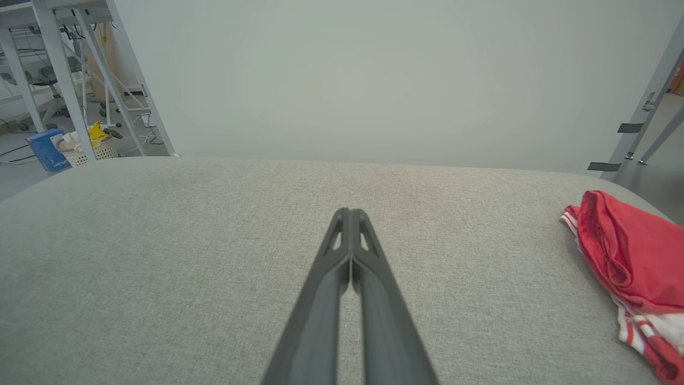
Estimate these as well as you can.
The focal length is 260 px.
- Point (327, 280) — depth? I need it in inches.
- I'd estimate 2.8 inches.
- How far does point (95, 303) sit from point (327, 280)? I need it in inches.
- 11.6 inches
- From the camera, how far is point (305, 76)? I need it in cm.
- Estimated at 61.0 centimetres.
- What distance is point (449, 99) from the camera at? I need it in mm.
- It's roughly 566 millimetres from the lens.
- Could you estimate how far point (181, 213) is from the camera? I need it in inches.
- Close to 13.5 inches.
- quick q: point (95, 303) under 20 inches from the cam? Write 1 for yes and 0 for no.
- 1
